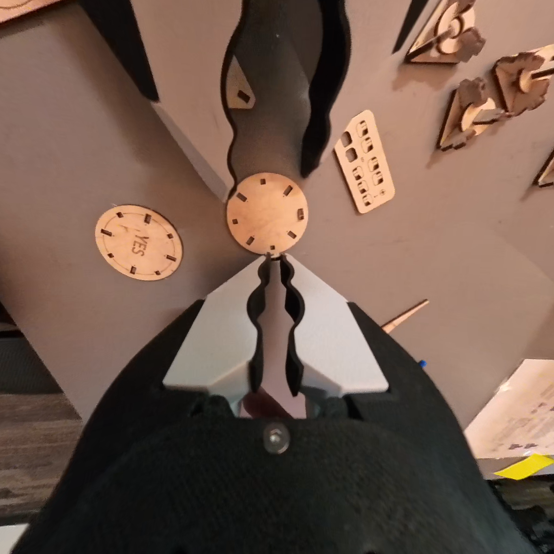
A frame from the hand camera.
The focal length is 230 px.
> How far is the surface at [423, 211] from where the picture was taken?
~16.0 cm.
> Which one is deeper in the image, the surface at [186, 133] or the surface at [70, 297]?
The surface at [70, 297].
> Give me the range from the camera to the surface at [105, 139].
~12.6 cm.
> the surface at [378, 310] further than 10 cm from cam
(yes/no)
Yes.
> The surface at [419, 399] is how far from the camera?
~6.1 cm.
